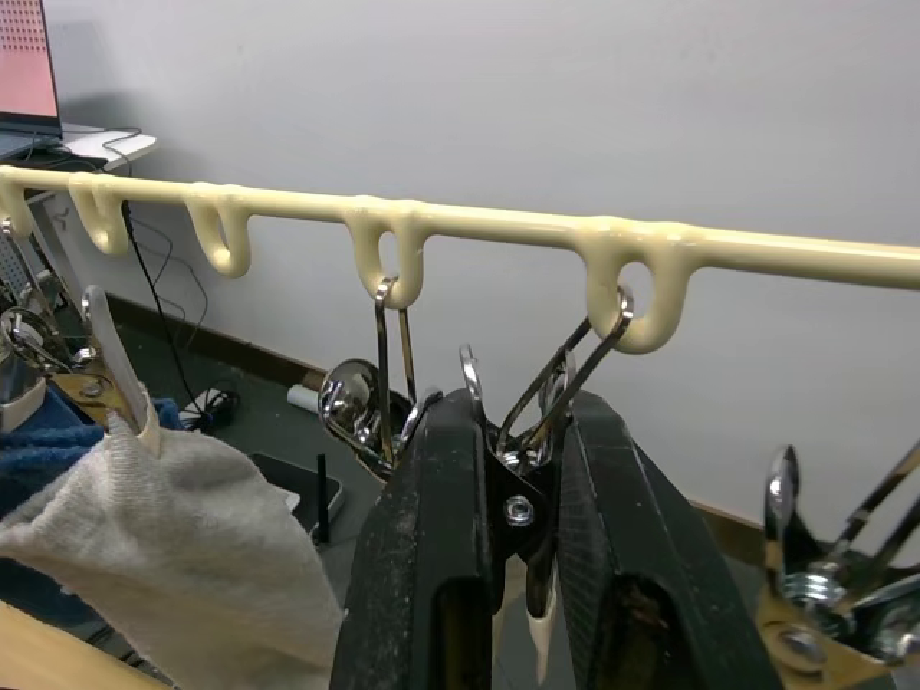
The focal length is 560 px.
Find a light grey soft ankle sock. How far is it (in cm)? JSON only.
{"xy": [180, 545], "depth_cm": 16.4}
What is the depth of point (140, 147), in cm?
96.7
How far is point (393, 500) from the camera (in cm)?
6.9
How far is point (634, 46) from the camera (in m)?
0.672
